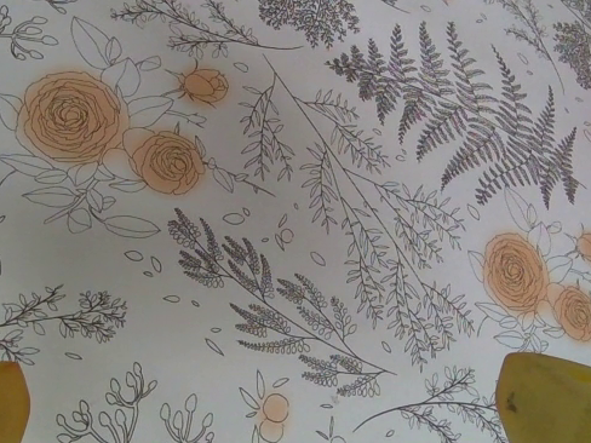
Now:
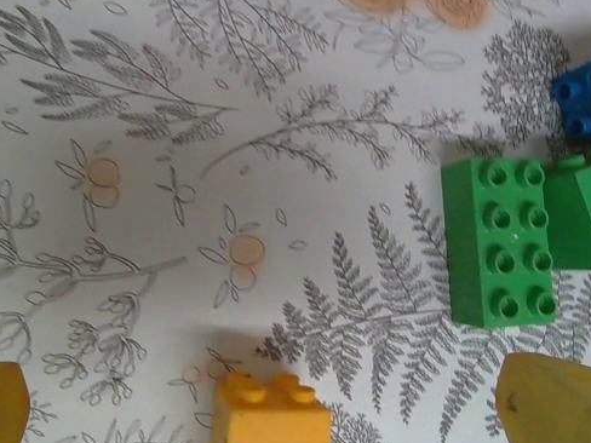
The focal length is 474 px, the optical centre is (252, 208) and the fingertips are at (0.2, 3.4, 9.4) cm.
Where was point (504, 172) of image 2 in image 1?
out of view
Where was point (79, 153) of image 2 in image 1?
[260, 383]
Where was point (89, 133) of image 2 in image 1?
[272, 367]
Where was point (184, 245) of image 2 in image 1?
out of view
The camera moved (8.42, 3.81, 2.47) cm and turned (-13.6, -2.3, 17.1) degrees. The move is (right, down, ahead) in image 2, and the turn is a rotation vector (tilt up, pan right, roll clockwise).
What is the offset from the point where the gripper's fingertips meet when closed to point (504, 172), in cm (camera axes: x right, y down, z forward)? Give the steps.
In image 1: out of view, so can't triangulate
Depth ≈ 17.4 cm
Right of the camera ≈ 9.4 cm
Down from the camera ≈ -1.4 cm
Offset = (right, down, depth) − fingertips = (9.4, -1.4, 17.4) − (0.2, 3.4, 9.4) = (9.2, -4.8, 8.0) cm
Between the fingers? no
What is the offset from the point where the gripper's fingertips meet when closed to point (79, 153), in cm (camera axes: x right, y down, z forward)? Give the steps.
In image 1: (260, 383)
Lens distortion: small
Corrected for the turn = (260, 383) rotated by (13.6, 2.3, -17.1) degrees = (310, 253)
Parallax in x = 310 − 79 = 231 px
Pixels from centre = 310 − 252 = 58 px
Depth = (focal length × move right − pixels from centre × move ahead) / parallax = (474 × 8.42 − 58 × 2.47) / 231 = (3991.08 − 143.26) / 231 = 3847.82 / 231 = 16.7 cm
Right of the camera = (x − centre x) × depth / focal length = (79 − 252) × 16.7 / 474 = -6.1 cm
Down from the camera = (y − centre y) × depth / focal length = (153 − 208) × 16.7 / 474 = -1.9 cm
Offset = (right, down, depth) − fingertips = (-6.1, -1.9, 16.7) − (0.2, 3.4, 9.4) = (-6.3, -5.3, 7.3) cm
Between the fingers? no
